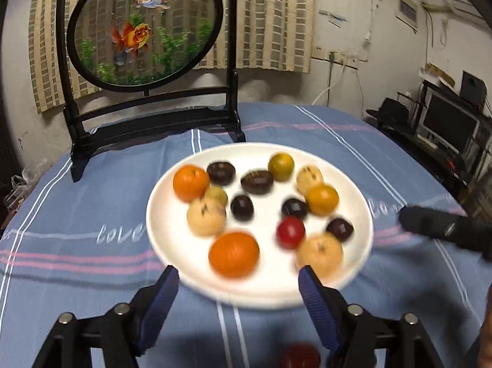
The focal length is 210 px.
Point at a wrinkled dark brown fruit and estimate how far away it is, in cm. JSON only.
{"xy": [257, 181], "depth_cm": 25.7}
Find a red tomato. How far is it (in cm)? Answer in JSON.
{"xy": [299, 361], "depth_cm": 11.4}
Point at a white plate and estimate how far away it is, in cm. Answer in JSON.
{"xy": [357, 198], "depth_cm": 22.9}
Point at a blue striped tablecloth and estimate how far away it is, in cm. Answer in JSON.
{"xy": [67, 269], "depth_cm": 17.1}
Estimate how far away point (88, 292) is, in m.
0.158
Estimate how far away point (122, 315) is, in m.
0.066
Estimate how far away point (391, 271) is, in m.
0.180
